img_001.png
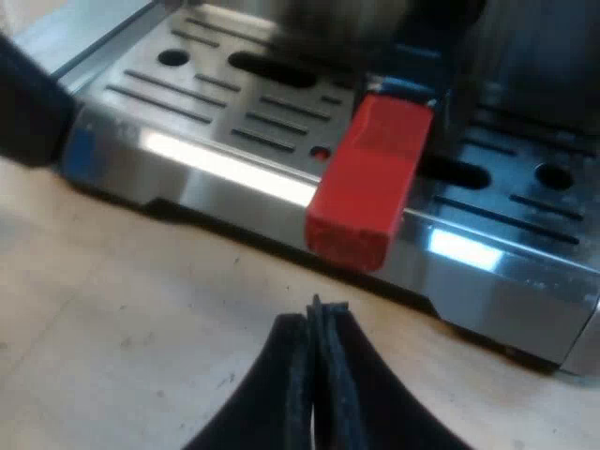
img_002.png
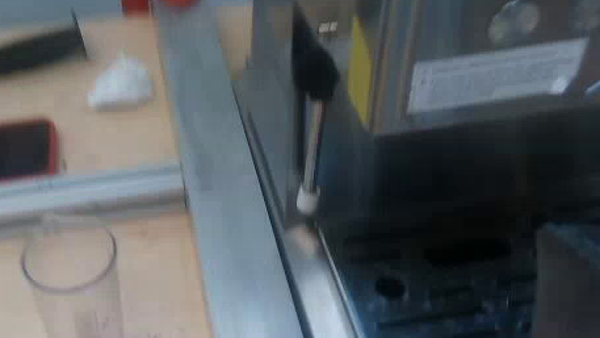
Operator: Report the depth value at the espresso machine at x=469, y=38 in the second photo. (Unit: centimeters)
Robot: Around 29.6 cm.
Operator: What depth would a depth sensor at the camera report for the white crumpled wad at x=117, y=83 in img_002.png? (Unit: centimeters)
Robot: Around 68.9 cm.
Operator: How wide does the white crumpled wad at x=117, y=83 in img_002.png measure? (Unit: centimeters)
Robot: Around 5.2 cm.
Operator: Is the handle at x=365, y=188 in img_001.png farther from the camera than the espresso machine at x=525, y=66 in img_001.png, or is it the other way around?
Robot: The espresso machine.
